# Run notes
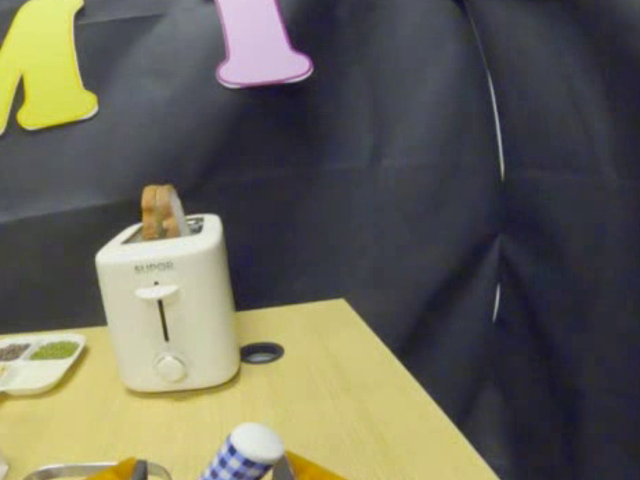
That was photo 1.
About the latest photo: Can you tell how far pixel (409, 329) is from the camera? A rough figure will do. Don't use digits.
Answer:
Eighty-two centimetres
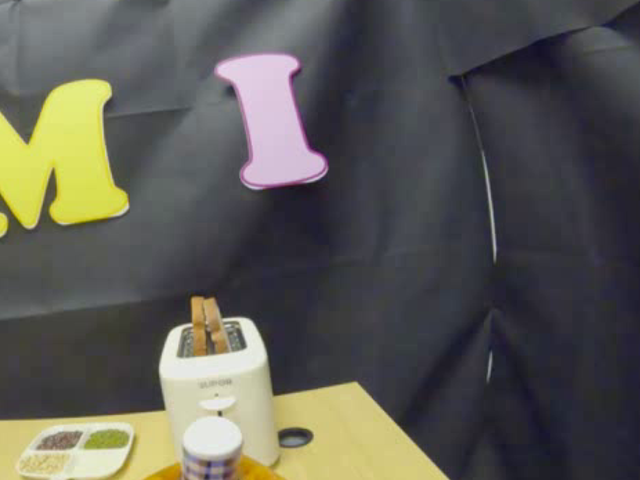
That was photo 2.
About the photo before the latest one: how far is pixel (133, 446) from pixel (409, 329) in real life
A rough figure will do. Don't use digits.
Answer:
Sixty centimetres
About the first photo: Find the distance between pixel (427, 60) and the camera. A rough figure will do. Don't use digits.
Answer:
Seventy-six centimetres
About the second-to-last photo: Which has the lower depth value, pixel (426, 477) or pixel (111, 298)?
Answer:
Pixel (426, 477)
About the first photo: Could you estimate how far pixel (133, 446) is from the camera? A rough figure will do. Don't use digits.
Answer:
Thirty centimetres
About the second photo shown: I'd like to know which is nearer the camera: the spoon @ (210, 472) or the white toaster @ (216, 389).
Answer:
The spoon
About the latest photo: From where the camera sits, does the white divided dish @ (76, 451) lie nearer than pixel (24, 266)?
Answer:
Yes
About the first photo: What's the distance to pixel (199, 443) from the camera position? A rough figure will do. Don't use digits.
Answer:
Thirty-two centimetres
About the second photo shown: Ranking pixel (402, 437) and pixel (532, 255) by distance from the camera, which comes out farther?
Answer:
Pixel (532, 255)
